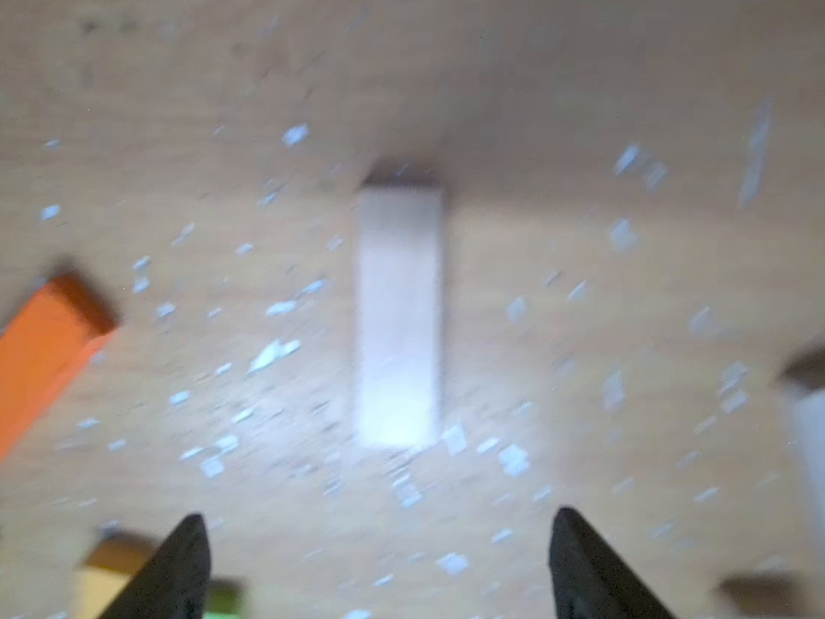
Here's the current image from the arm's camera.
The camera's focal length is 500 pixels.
camera-to-pale plank distance:
18.3 centimeters
the pale plank grip opening:
3.3 centimeters
the pale plank actual length:
10.0 centimeters
